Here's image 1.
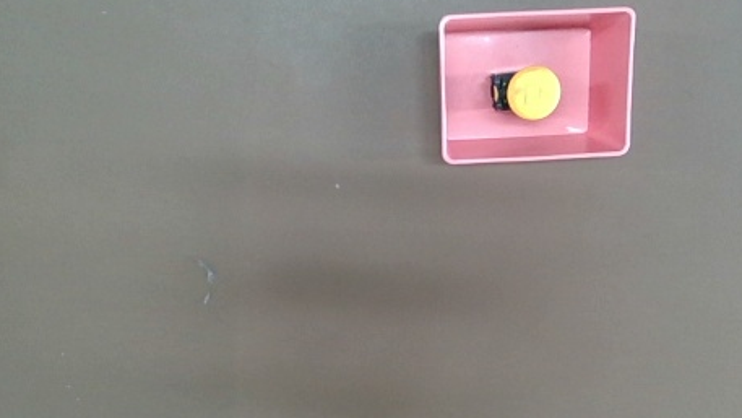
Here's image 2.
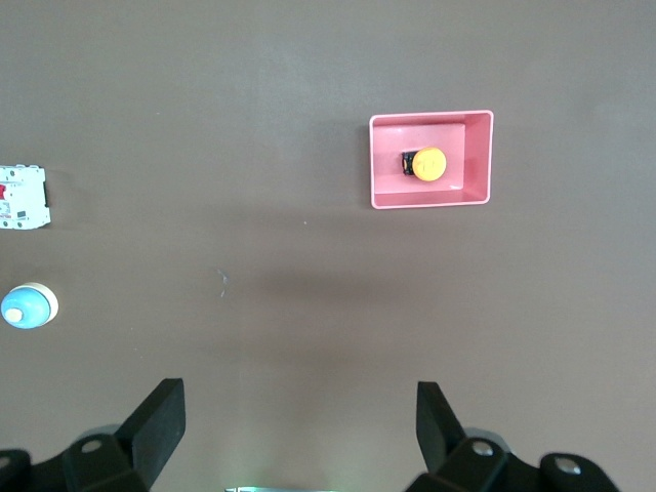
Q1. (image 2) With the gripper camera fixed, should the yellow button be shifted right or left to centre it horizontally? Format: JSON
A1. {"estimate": "left"}

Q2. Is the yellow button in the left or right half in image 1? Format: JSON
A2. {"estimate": "right"}

